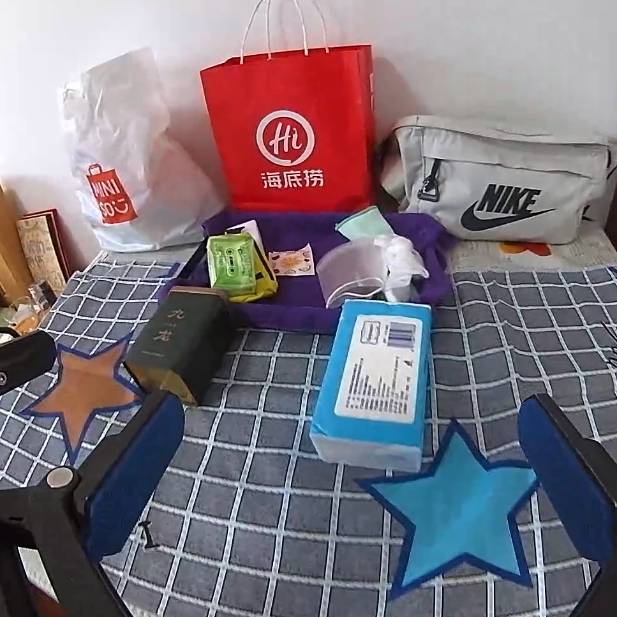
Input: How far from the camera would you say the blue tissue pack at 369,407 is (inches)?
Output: 12.0 in
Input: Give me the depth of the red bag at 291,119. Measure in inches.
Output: 19.9 in
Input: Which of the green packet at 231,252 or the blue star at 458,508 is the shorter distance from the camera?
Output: the blue star
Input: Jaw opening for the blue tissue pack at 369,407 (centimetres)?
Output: 8.8 cm
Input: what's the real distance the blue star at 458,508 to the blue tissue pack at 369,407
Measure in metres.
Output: 0.116 m
